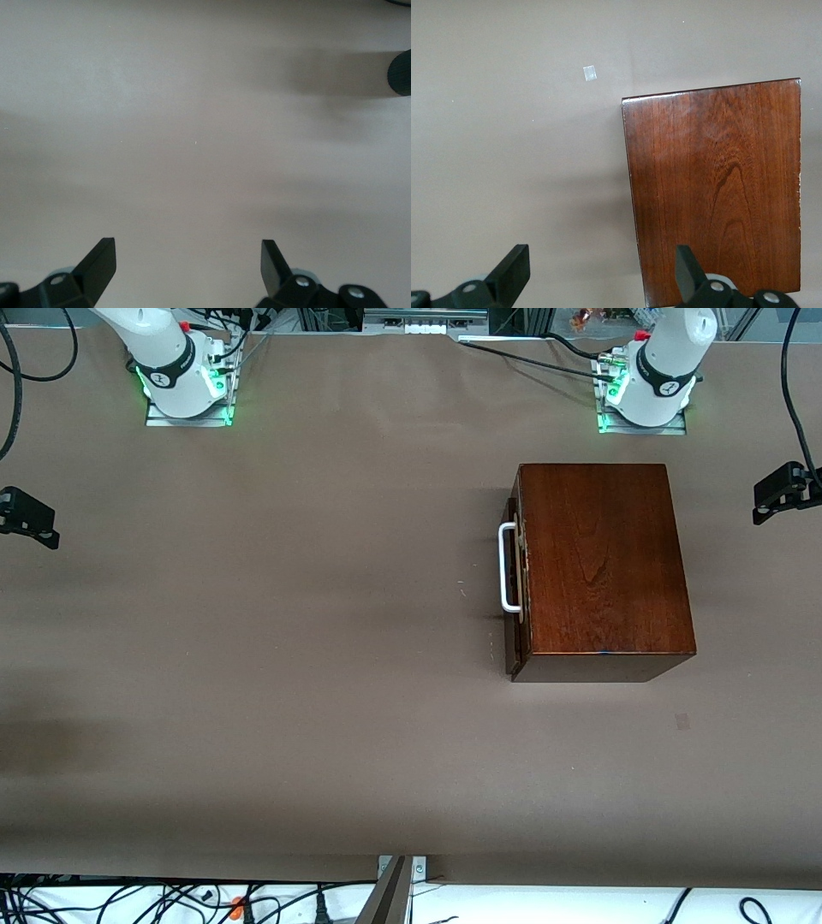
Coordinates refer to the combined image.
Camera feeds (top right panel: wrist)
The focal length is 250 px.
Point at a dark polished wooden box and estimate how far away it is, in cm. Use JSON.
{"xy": [720, 187], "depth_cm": 37.5}
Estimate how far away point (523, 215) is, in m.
0.59
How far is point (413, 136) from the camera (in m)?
0.56
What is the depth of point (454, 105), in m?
0.55
